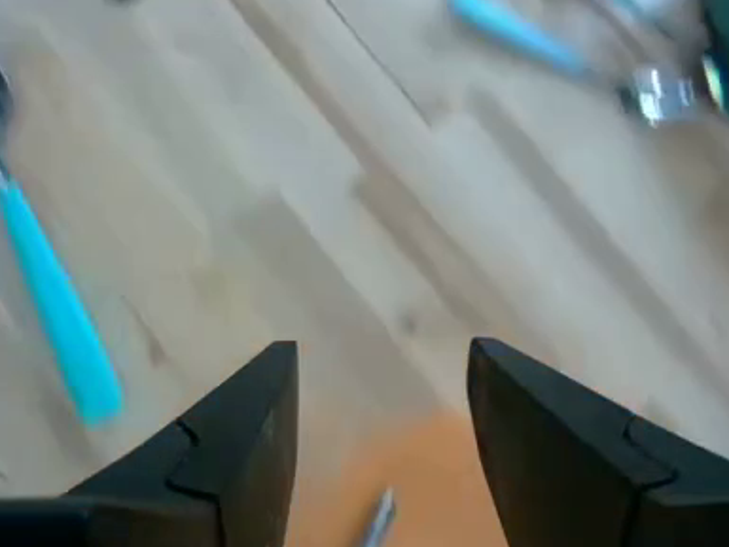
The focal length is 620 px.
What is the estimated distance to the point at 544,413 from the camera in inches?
3.30

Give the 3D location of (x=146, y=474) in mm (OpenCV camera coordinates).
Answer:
(-22, 20, 62)

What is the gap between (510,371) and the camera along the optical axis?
97 millimetres

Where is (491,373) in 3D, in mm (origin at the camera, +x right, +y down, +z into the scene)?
(21, 17, 105)

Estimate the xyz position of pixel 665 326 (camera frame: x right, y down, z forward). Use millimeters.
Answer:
(160, 28, 335)

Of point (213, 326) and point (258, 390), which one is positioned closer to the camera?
point (258, 390)

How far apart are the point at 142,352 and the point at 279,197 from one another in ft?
0.318

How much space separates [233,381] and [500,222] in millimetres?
259

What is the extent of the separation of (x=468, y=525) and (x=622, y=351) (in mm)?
120

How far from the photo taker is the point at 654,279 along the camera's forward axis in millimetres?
339

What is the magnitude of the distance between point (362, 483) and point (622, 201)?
20.6 cm

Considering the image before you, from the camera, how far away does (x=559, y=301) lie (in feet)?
1.063

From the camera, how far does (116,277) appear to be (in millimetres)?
277

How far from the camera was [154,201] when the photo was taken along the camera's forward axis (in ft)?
0.943

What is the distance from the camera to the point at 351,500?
28.0 cm

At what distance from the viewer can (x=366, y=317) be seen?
0.983 ft

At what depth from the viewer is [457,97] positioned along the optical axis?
13.22 inches

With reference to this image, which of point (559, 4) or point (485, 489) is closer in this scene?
point (485, 489)

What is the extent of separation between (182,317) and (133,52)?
0.135 m

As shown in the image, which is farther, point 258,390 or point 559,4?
point 559,4

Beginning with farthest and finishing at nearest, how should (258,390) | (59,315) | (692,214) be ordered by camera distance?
(692,214) → (59,315) → (258,390)

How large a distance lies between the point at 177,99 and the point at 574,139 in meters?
0.214

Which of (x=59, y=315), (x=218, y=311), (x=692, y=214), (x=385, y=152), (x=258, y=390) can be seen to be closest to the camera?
(x=258, y=390)
